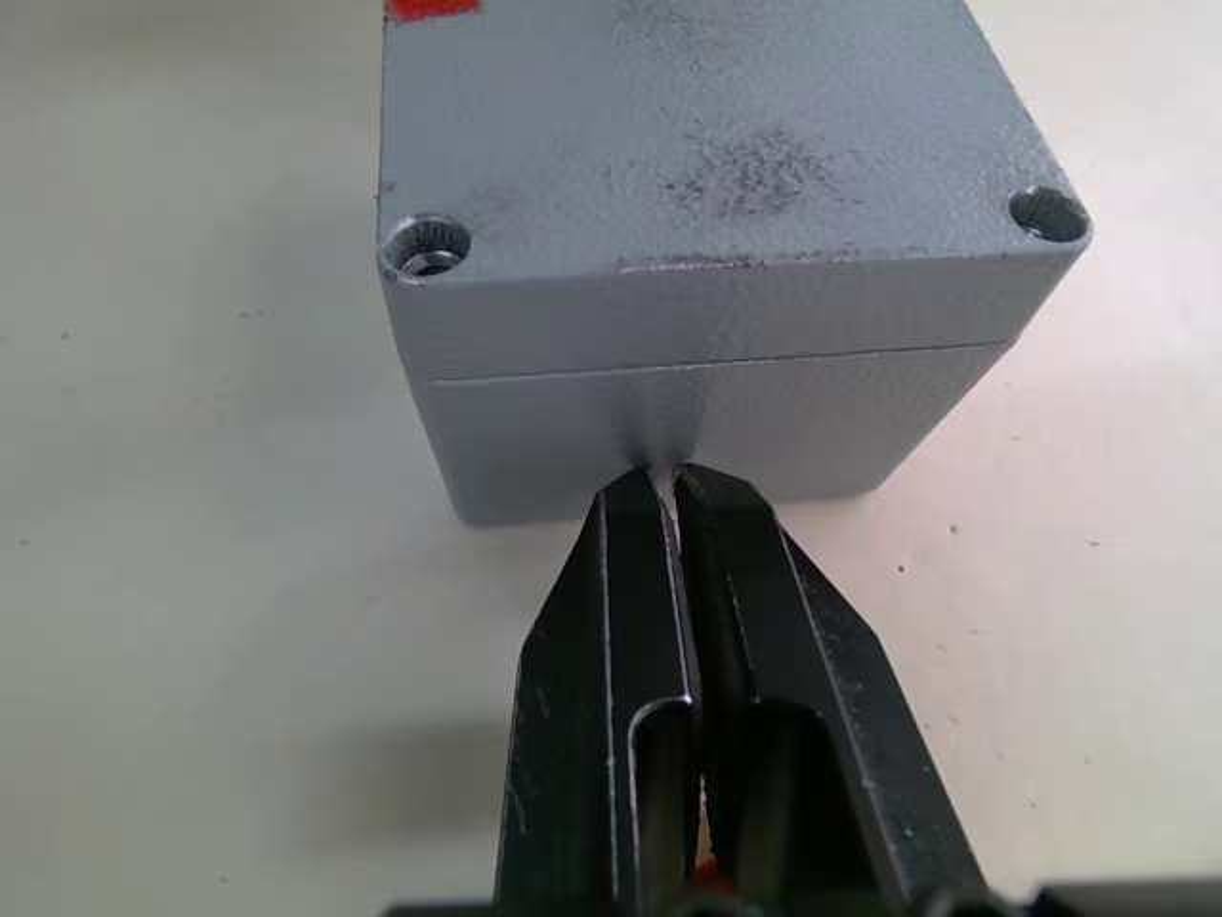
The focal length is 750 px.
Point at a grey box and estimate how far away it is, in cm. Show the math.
Location: (745, 237)
Edges: (379, 261), (1074, 261)
Size in the image = 1074 - 379 = 695 px
Real size ≈ 6.7 cm
Distance from the camera = focal length * real size / size in the image = 750 * 6.7 / 695 = 7.2 cm
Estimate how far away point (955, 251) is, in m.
0.070
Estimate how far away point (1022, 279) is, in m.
0.074
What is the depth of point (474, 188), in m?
0.073
